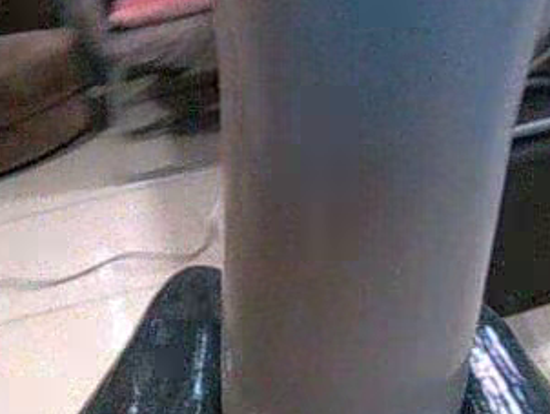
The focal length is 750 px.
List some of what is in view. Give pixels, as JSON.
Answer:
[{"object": "broom handle", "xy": [368, 161]}]

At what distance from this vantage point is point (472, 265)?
0.183ft

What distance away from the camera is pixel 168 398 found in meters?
0.06

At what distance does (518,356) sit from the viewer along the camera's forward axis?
7.1 cm

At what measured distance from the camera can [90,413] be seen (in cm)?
6.4

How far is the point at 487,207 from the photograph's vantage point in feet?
0.18

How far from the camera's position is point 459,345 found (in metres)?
0.06

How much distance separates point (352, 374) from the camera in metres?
0.06
